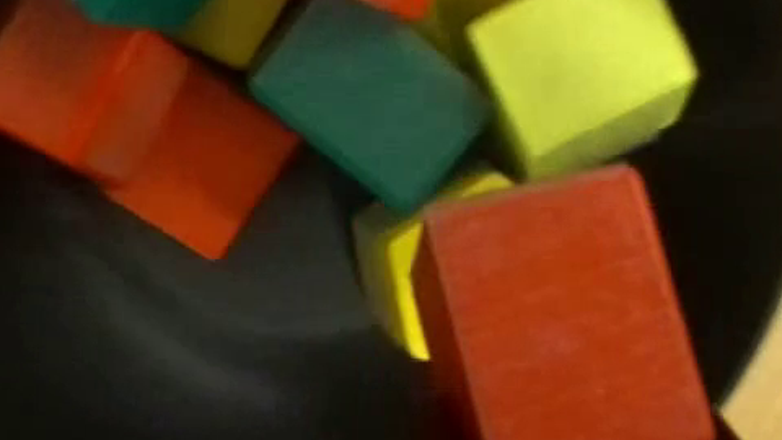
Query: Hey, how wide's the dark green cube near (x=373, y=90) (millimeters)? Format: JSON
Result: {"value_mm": 28}
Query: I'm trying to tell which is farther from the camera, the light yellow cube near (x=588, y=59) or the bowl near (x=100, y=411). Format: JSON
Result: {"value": "bowl"}
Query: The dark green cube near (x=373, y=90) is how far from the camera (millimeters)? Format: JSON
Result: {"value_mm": 221}
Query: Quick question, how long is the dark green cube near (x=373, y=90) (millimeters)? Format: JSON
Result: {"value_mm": 40}
